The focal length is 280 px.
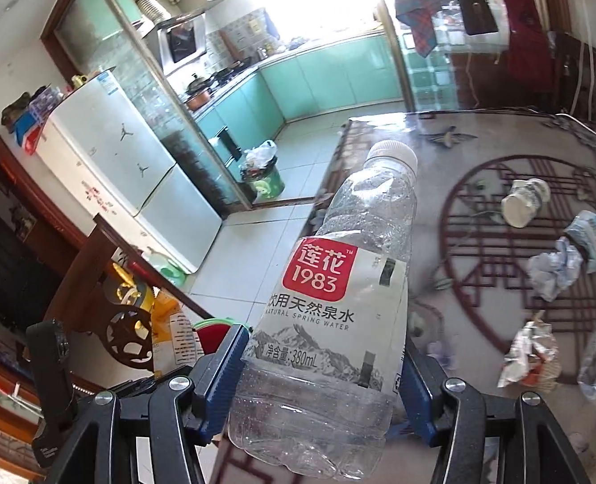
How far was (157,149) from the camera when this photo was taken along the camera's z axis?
154.0cm

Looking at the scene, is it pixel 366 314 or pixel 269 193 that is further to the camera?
pixel 269 193

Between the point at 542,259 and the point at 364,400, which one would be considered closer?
the point at 364,400

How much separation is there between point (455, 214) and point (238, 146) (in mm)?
2162

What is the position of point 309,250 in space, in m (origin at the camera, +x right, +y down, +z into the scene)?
(0.004, 0.003, 0.108)

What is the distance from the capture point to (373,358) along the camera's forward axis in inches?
3.32

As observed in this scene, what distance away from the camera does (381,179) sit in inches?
5.96

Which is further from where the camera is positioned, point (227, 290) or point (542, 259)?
point (227, 290)

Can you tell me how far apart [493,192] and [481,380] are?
314mm

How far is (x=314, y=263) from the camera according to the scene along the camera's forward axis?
105 mm

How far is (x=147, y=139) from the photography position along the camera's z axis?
1463 mm

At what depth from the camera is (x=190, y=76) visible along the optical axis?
7.222 feet

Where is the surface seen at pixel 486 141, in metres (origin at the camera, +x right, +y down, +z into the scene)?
(0.400, -0.225, 0.463)

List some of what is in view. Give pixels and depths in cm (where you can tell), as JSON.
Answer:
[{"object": "empty clear water bottle", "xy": [341, 305]}, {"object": "bin", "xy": [211, 327], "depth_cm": 57.2}, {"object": "patterned table", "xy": [470, 268], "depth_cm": 32.2}, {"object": "tipped cup", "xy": [522, 201], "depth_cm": 29.6}, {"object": "foil wrapper", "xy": [528, 354], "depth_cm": 17.9}]

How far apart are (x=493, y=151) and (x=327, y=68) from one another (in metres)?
2.39

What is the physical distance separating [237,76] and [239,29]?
97.7 cm

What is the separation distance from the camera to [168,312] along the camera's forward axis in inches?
9.65

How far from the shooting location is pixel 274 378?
0.09 meters
